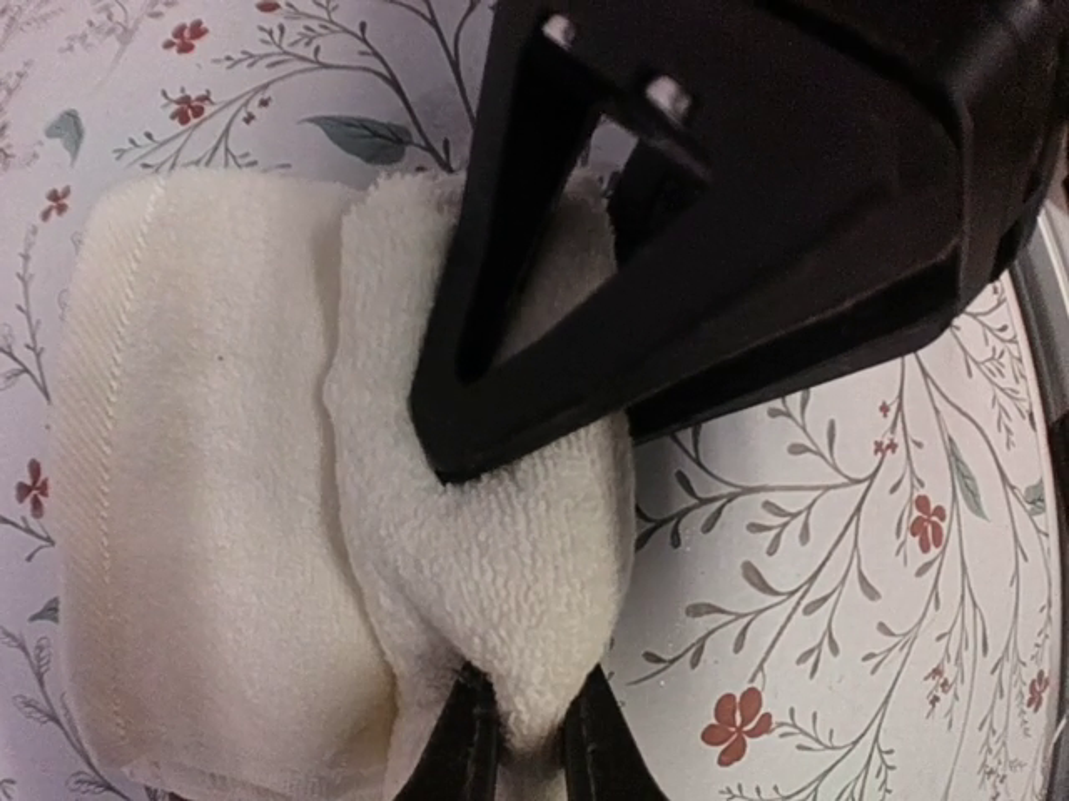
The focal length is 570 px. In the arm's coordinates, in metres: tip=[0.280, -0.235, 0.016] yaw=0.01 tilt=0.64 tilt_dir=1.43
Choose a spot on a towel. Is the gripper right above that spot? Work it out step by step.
Towel: pixel (498, 571)
Going straight down, the gripper lands at: (520, 652)
Offset right in the picture ≈ -0.007 m
Offset up in the picture ≈ 0.022 m
Picture right, in the arm's axes = (cos(yaw), sin(yaw)) = (cos(0.01), sin(0.01)) = (1.000, 0.010)
Picture up, in the arm's axes = (-sin(yaw), cos(yaw)) = (-0.010, 1.000)
Move = offset right * picture right + offset up * picture up = -0.007 * (1.000, 0.010) + 0.022 * (-0.010, 1.000) = (-0.007, 0.022) m
Target = tip + move = (0.280, -0.235) + (-0.007, 0.022) = (0.273, -0.213) m
Length of the move = sqrt((-0.007)^2 + 0.022^2) = 0.023 m
Lined up (within 0.02 m)? 0.023 >= 0.02, so no
